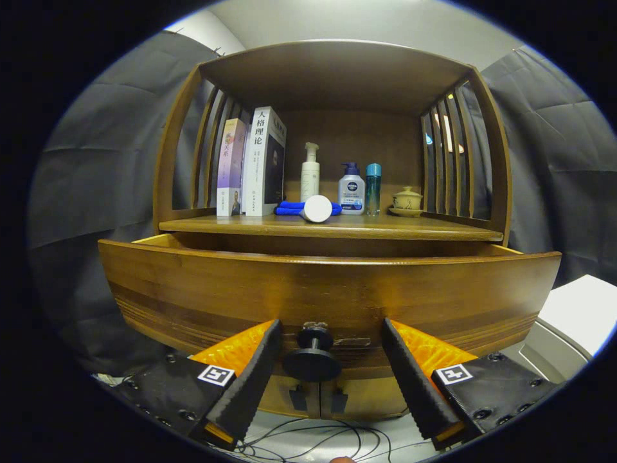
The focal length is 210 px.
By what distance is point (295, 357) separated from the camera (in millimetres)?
105

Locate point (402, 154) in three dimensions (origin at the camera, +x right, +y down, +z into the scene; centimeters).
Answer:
(26.9, -26.7, 54.3)

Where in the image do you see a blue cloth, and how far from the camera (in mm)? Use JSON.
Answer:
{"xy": [290, 208], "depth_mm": 432}

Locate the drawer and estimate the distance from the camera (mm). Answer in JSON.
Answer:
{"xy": [330, 289], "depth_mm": 136}

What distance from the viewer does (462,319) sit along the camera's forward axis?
0.422 ft

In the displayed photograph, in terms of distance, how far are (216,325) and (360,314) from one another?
12.3cm

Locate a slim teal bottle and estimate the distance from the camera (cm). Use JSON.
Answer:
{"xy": [373, 188], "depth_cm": 47.6}

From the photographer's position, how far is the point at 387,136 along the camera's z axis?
21.28 inches

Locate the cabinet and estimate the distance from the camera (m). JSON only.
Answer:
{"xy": [333, 161], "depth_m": 0.569}

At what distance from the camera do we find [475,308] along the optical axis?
0.126 meters

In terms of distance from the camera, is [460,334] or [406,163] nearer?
[460,334]

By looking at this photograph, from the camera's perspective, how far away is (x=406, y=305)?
13.2cm

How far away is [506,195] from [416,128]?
45.0cm

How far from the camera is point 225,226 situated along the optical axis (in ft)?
0.882

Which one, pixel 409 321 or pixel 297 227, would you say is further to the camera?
pixel 297 227

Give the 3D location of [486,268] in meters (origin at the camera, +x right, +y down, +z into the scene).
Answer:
(0.139, 0.033, 0.121)

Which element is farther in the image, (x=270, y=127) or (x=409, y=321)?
(x=270, y=127)

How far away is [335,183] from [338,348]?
0.509 m

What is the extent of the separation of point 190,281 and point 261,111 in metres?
0.400

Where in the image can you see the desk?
[446, 226]

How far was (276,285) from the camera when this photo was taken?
141 millimetres

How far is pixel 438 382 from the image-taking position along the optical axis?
0.169ft

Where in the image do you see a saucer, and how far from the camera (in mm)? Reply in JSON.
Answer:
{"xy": [407, 212], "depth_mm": 466}
